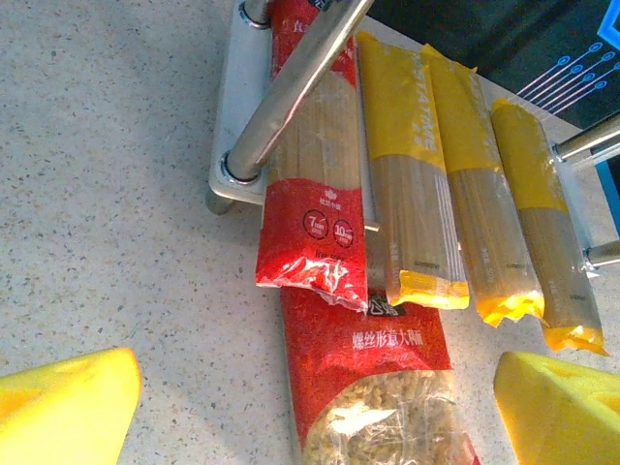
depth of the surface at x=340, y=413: 27cm
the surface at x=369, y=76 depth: 36cm
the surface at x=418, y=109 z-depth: 36cm
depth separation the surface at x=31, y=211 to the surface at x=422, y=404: 4cm
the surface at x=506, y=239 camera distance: 35cm
